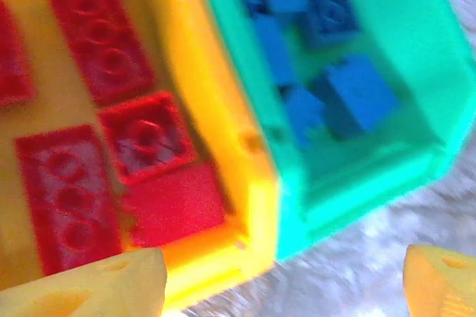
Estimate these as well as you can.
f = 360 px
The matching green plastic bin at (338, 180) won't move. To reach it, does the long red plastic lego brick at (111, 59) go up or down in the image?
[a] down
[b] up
a
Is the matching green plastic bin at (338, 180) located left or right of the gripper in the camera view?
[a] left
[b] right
b
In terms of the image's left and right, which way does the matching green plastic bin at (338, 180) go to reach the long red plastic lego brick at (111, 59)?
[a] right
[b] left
b
